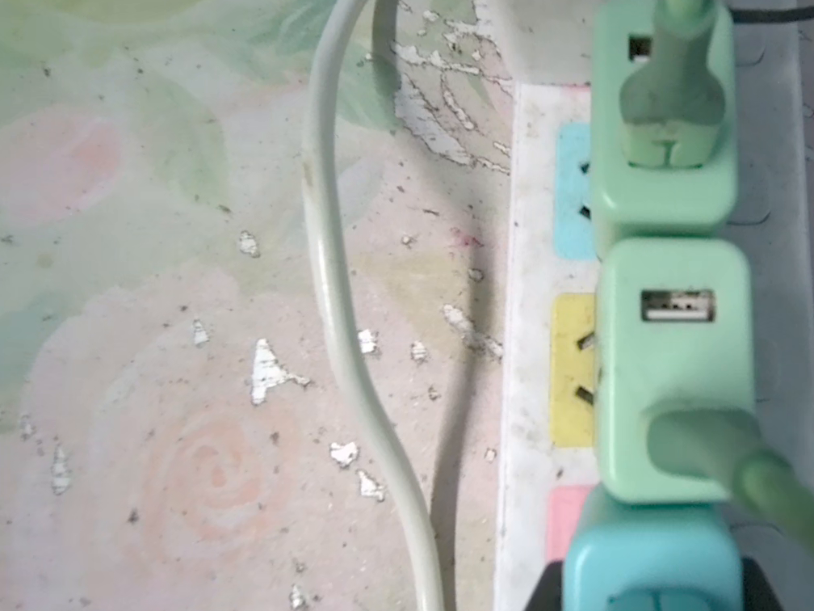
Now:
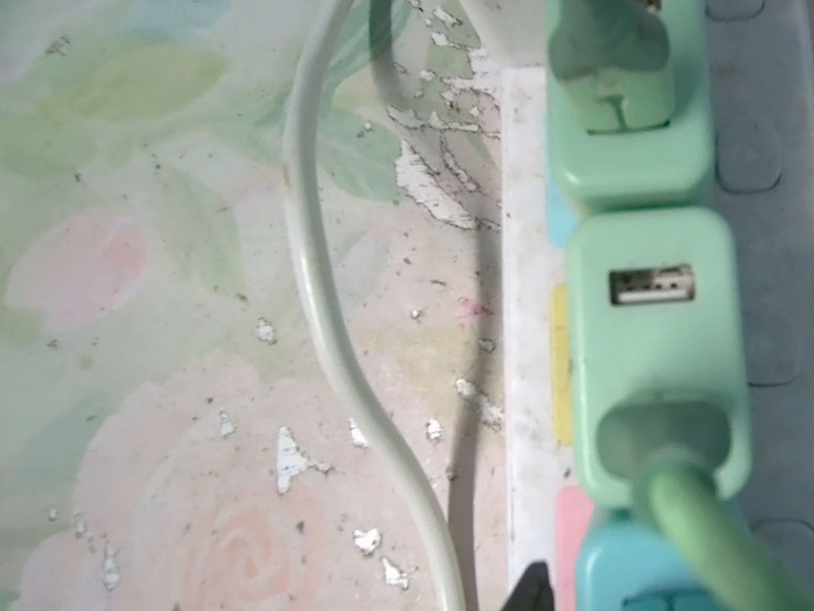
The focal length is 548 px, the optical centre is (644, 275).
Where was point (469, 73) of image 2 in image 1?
[473, 19]
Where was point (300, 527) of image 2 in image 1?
[274, 437]
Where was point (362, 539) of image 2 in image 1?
[339, 452]
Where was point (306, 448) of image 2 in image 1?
[285, 361]
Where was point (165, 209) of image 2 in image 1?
[146, 115]
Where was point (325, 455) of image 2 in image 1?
[304, 369]
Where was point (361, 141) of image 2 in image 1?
[360, 70]
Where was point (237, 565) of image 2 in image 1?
[204, 472]
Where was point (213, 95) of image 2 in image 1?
[206, 8]
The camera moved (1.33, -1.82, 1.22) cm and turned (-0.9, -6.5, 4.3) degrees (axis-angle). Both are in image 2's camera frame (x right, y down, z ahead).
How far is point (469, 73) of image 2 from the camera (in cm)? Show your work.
Match in image 1: (473, 19)
Lens distortion: small, but non-square pixels can throw off triangulation
Estimated depth ≈ 16.9 cm
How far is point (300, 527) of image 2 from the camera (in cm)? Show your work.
Match in image 1: (274, 437)
Lens distortion: small, but non-square pixels can throw off triangulation
Estimated depth ≈ 15.0 cm
